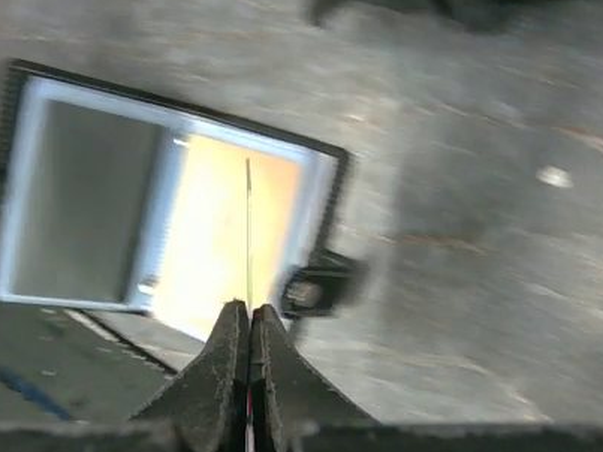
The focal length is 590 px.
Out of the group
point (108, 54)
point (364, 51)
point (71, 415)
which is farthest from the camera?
point (71, 415)

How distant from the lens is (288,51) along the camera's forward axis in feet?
0.816

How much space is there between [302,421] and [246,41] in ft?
0.682

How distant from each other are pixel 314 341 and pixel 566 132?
0.127m

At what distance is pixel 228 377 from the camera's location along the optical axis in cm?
9.5

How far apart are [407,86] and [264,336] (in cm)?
14.4

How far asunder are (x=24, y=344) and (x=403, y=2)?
26.5 centimetres

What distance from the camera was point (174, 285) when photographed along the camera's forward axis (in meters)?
0.274

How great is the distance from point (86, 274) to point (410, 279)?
0.142m

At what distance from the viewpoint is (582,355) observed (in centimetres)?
21.6

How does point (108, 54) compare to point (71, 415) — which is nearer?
point (108, 54)

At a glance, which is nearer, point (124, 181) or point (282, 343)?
point (282, 343)

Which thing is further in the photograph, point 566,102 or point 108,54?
point 108,54

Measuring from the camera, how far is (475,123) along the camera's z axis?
22.4 centimetres

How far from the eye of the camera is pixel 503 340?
0.225 meters

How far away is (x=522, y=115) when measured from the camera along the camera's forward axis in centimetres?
21.8

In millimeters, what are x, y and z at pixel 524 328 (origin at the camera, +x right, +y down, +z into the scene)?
(83, 38, 222)

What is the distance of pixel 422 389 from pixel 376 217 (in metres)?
0.072

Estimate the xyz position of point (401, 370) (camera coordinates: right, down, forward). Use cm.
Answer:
(4.1, 5.9, 24.1)

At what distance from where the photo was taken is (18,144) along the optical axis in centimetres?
22.5

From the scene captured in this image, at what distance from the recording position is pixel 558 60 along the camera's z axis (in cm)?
21.2

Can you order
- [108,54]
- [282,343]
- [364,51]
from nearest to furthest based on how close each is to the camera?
1. [282,343]
2. [364,51]
3. [108,54]

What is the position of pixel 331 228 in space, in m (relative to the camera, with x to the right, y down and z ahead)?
(0.012, 0.001, 0.247)
